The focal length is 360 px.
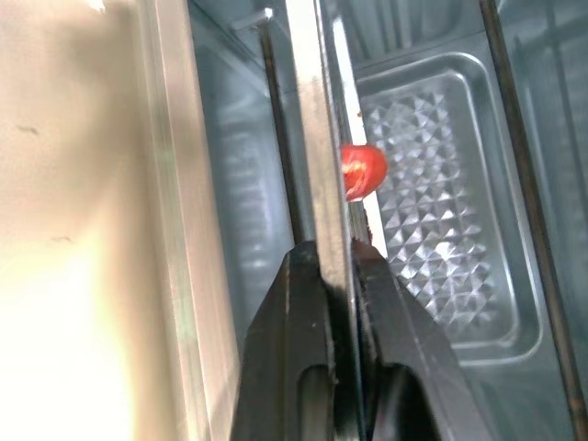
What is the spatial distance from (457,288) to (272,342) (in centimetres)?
36.0

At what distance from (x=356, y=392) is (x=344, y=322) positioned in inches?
0.50

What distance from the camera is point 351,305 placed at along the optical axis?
0.219ft

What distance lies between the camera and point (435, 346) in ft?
0.199

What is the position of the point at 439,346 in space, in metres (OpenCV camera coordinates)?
(0.025, 0.021, 0.061)

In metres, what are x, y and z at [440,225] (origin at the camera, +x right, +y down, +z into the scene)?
(0.161, 0.006, 0.383)

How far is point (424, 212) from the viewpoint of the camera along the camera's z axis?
0.389m

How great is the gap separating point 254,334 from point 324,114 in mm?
42

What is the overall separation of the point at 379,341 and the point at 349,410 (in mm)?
17

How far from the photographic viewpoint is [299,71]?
0.071 meters

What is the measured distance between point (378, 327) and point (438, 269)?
34.7 centimetres

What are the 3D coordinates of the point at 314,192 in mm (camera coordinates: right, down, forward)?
(5, -5, 70)

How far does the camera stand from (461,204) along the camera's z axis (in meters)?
0.383

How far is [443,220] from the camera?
1.260 ft

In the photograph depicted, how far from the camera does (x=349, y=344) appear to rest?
0.215 feet

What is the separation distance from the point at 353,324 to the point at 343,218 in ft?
0.064

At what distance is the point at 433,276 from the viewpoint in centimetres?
37.6

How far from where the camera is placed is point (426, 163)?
399mm
